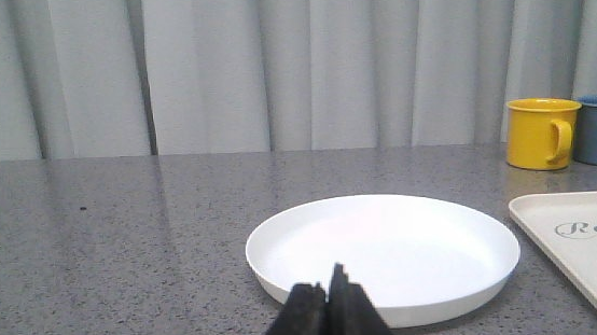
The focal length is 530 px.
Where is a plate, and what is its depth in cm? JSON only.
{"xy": [383, 253], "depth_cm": 39.4}
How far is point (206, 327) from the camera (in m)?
0.308
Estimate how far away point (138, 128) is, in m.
0.710
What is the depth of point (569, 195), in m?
0.460
